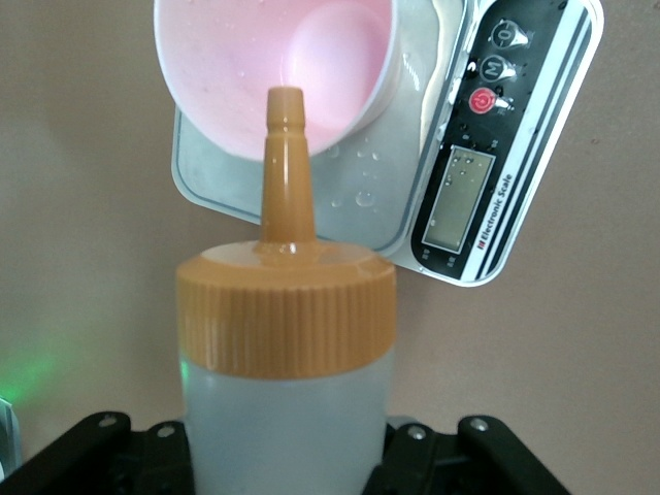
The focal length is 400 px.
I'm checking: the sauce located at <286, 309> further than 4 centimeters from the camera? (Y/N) Y
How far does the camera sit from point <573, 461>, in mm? 257 millimeters
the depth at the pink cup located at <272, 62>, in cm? 17.5 centimeters
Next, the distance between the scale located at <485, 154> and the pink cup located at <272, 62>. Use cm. 11.1 centimeters
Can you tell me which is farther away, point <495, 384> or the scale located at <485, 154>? Point <495, 384>
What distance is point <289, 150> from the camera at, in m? 0.094 meters
